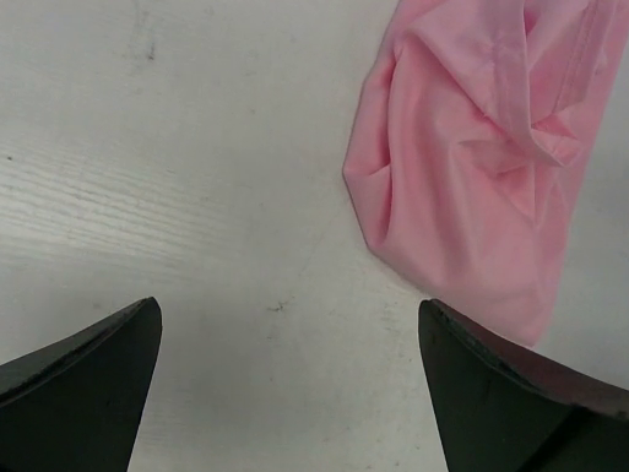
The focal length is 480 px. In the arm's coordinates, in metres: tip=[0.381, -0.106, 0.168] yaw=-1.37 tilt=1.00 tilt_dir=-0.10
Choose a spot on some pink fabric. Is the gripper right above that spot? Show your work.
Pink fabric: pixel (487, 88)
Where the gripper would land: (194, 292)
Gap right in the image ≈ 0.156 m
Gap up in the image ≈ 0.123 m
Image right, in the arm's axes = (cos(yaw), sin(yaw)) = (cos(-1.37), sin(-1.37)) = (0.199, -0.980)
Image up, in the arm's axes = (-sin(yaw), cos(yaw)) = (0.980, 0.199)
Move = gap right * image right + gap up * image up = 0.156 * (0.199, -0.980) + 0.123 * (0.980, 0.199) = (0.152, -0.128) m
Goal = tip + move = (0.381, -0.106) + (0.152, -0.128) = (0.533, -0.234) m
Distance to move = sqrt(0.152^2 + (-0.128)^2) = 0.199 m
Lined up (within 0.02 m)? 0.199 >= 0.02, so no
